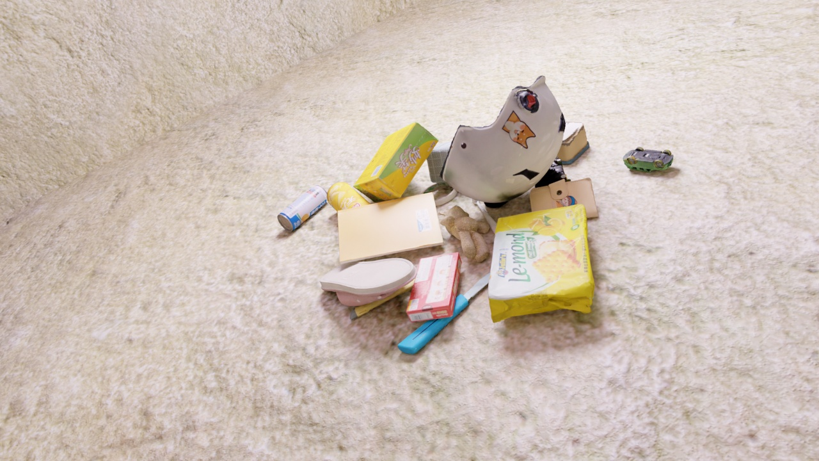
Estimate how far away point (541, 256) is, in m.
0.918
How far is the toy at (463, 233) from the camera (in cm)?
111.9
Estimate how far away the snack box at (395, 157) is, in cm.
132.4
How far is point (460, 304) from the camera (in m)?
0.968
